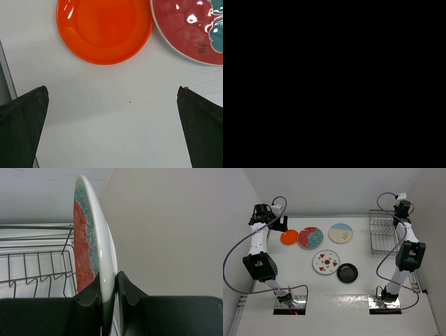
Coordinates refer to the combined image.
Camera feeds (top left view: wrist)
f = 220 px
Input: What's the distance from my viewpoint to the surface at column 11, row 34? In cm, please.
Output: Around 37.7 centimetres
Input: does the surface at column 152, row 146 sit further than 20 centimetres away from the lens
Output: Yes
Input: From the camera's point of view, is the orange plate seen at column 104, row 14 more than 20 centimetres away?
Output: Yes
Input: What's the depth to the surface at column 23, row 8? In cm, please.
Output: Around 36.6 centimetres
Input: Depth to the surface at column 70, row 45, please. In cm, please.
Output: Around 35.5 centimetres
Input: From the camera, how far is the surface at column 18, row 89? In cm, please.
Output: Around 39.5 centimetres
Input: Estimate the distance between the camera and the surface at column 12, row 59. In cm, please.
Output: Around 38.6 centimetres
